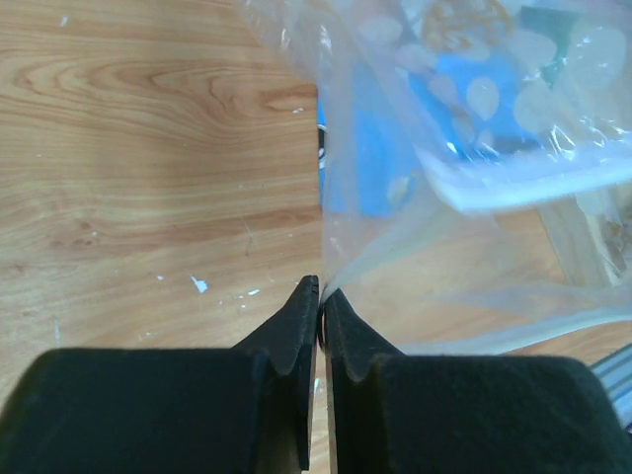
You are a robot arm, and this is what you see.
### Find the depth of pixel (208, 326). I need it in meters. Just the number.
0.290

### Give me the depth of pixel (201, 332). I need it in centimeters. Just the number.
28.7

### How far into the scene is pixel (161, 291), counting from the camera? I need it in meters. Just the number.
0.273

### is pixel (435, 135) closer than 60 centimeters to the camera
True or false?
true

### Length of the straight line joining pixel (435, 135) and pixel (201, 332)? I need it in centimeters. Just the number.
27.8

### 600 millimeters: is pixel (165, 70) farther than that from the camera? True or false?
false

